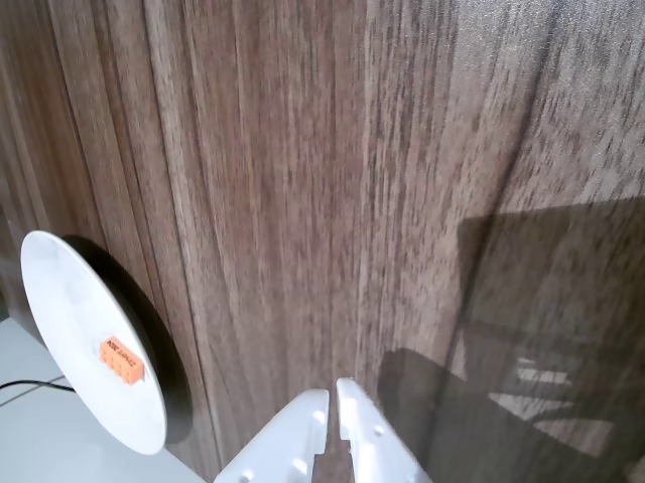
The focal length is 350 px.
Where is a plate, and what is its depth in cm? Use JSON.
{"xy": [77, 312], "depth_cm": 31.2}
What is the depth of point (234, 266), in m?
0.169
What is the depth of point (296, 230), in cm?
13.9
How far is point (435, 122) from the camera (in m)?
0.096
